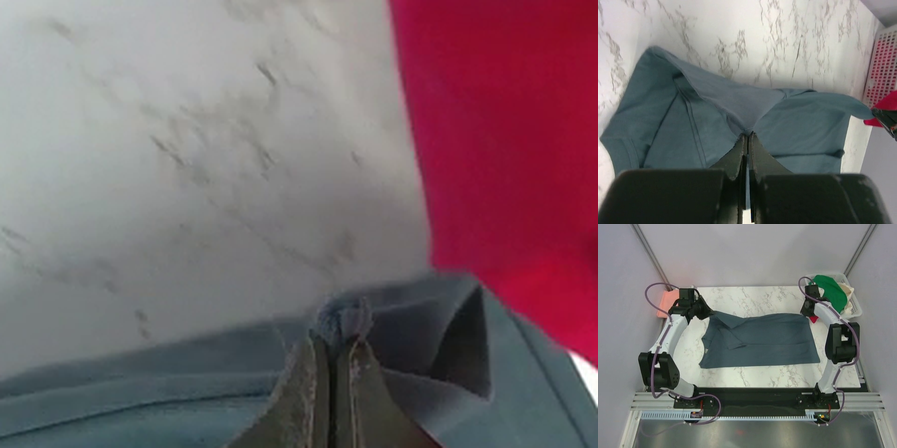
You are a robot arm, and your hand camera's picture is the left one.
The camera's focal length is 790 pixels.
- What depth does the camera see the point at (572,299) at?
- About 12.5 centimeters.
- What depth does the camera see the point at (241,238) at?
- About 22.8 centimeters.
- What depth does the camera see the point at (356,438) at?
- About 9.5 centimeters.
- What depth does the camera see the point at (118,234) at?
- About 23.2 centimeters.
- What depth does the camera see the point at (279,205) at?
- About 22.5 centimeters.
- What depth does the camera see the point at (310,245) at?
- About 22.6 centimeters.
- does the point at (364,380) sit further than 20 centimeters away from the lens
Return a boolean.
- false
